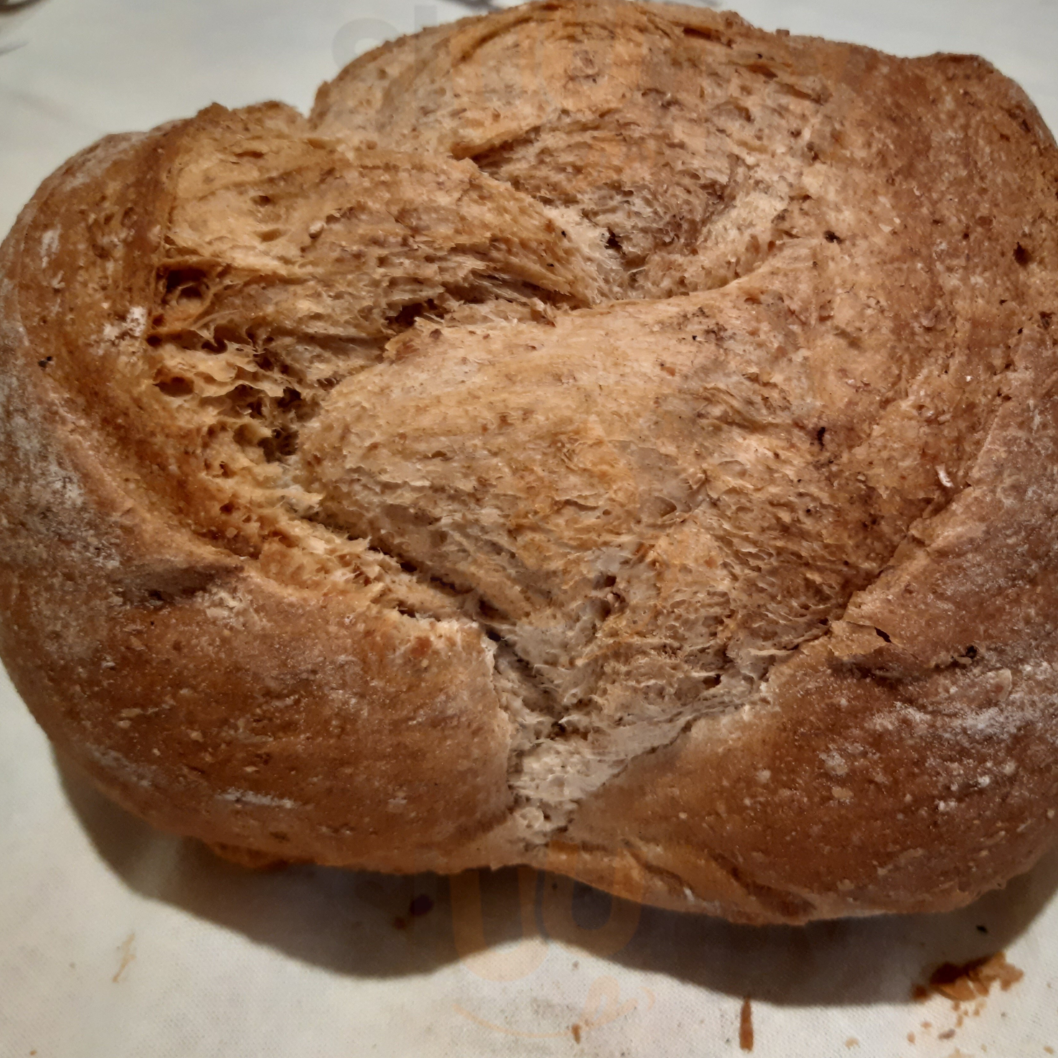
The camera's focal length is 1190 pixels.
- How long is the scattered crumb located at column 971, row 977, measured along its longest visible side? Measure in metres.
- I'd say 0.020 m.
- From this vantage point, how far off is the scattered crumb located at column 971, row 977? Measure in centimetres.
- Its depth is about 22.2 cm.
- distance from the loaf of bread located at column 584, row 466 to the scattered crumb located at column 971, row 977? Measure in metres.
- Roughly 0.125 m in a straight line.
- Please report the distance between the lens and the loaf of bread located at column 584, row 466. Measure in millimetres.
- Roughly 181 mm from the viewpoint.
